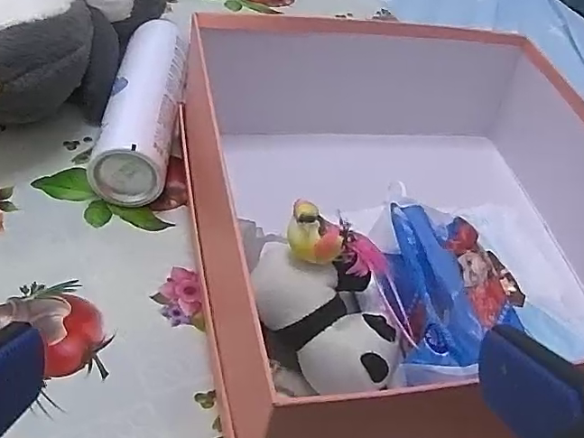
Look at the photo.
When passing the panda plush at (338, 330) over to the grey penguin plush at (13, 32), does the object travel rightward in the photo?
no
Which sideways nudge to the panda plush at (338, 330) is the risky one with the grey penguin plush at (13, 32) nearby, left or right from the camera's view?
left
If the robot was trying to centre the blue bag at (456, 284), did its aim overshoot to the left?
yes
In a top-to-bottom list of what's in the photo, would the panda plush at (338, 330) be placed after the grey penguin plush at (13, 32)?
yes
